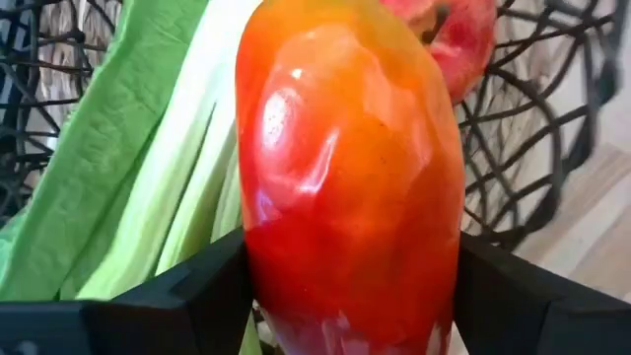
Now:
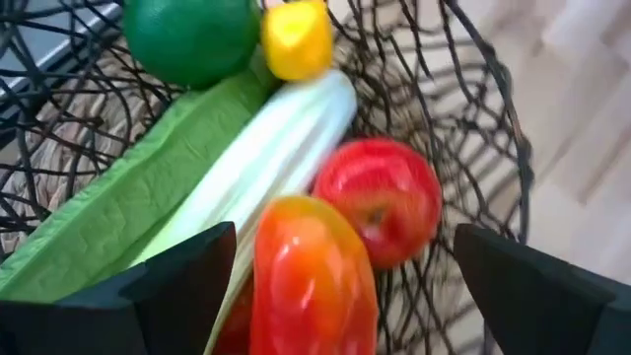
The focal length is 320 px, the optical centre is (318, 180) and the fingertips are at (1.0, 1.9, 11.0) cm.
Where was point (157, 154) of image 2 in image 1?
[125, 49]
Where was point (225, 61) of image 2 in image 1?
out of view
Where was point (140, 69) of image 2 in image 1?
out of view
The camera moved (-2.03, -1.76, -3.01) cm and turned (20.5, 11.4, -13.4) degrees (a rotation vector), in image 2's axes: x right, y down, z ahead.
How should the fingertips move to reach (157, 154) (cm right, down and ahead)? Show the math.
Same point in image 1: (125, 49)
Lens distortion: small
Corrected for the turn = (125, 49) rotated by (-20.5, -11.4, 13.4) degrees = (79, 112)
Disparity in x = 79 - 157 = -78 px
Pixels from centre = 79 - 318 = -239 px
Depth = (focal length * move right - pixels from centre * move ahead) / disparity = (320 * (-2.03) - (-239) * (-3.01)) / (-78) = (-649.6 - 719.39) / (-78) = -1368.99 / (-78) = 17.6 cm
Right of the camera = (x - centre x) * depth / focal length = (157 - 318) * 17.6 / 320 = -8.9 cm
Down from the camera = (y - centre y) * depth / focal length = (154 - 180) * 17.6 / 320 = -1.4 cm
Offset = (right, down, depth) - fingertips = (-8.9, -1.4, 17.6) - (1.0, 1.9, 11.0) = (-9.9, -3.3, 6.6) cm
If I closed now, would that point be between the fingertips? no
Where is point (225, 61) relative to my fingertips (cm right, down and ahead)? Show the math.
Same point in image 1: out of view, so can't triangulate
Depth ≈ 19.8 cm
Right of the camera = (x - centre x) * depth / focal length = (225 - 318) * 19.8 / 320 = -5.8 cm
Down from the camera = (y - centre y) * depth / focal length = (61 - 180) * 19.8 / 320 = -7.4 cm
Offset = (right, down, depth) - fingertips = (-5.8, -7.4, 19.8) - (1.0, 1.9, 11.0) = (-6.8, -9.3, 8.8) cm
If I closed now, would that point be between the fingertips? no
